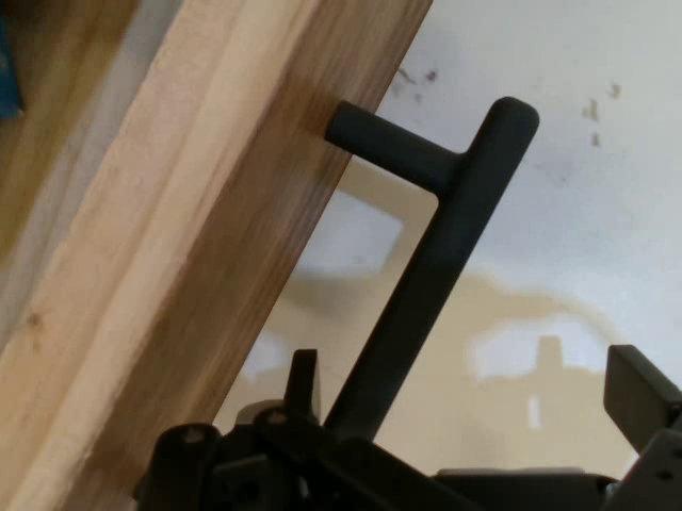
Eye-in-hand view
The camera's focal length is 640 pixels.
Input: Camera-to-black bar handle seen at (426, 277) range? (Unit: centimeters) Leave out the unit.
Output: 17.4
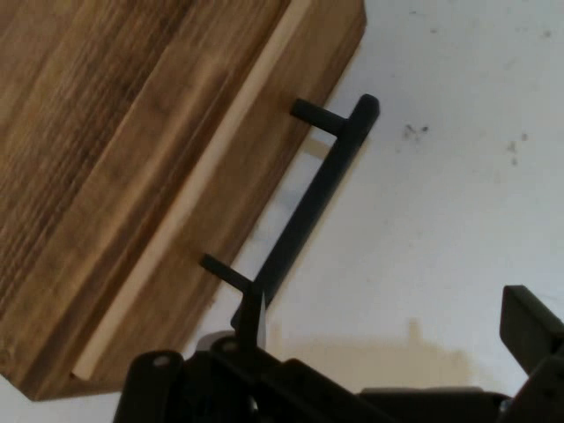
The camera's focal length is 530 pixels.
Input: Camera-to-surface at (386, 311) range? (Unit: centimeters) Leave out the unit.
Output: 38.8
